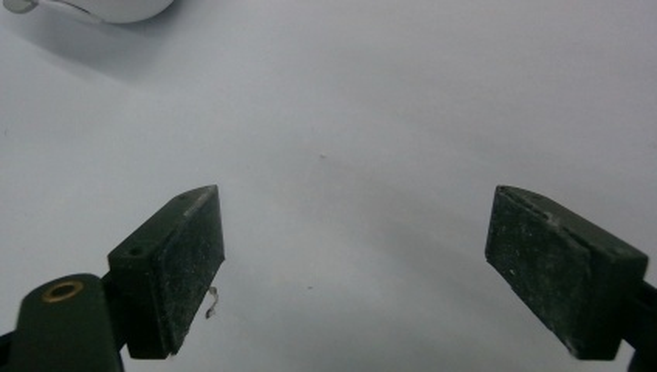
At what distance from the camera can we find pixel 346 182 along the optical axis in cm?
15.1

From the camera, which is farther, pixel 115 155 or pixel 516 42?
pixel 115 155

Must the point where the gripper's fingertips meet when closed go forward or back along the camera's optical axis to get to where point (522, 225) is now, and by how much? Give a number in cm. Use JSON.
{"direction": "back", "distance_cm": 3.2}

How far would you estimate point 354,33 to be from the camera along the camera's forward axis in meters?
0.17

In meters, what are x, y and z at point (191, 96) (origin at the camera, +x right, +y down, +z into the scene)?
(-0.073, -0.048, 0.180)

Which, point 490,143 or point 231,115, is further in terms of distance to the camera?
point 231,115

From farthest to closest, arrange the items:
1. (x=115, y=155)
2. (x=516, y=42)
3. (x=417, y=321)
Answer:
(x=115, y=155) > (x=516, y=42) > (x=417, y=321)

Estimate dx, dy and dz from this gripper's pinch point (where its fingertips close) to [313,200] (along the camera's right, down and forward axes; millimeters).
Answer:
(-15, 0, 39)

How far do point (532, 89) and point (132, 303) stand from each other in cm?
16.6

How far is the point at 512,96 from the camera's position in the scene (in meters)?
0.15

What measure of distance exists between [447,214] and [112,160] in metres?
0.17

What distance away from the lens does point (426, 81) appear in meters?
0.16

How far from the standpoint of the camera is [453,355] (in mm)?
124

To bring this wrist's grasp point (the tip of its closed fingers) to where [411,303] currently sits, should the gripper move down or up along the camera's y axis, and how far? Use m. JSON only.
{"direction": "down", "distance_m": 0.040}

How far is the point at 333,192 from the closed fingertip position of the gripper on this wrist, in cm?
3.9

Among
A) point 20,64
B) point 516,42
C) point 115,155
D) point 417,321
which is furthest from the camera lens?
point 20,64

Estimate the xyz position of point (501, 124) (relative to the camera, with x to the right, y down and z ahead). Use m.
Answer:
(0.075, -0.026, 0.146)

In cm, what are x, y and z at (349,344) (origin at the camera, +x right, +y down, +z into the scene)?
(0.8, 6.3, 13.2)

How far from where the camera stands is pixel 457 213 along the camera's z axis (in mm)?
139

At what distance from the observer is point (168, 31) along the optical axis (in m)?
0.20

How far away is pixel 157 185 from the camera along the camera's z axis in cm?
16.8

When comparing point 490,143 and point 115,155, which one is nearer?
point 490,143

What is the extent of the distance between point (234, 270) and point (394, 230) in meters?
0.07

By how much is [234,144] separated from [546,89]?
0.475ft

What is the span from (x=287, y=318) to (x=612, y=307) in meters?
0.11

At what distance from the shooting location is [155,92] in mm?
185

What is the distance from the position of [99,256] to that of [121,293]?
121 millimetres
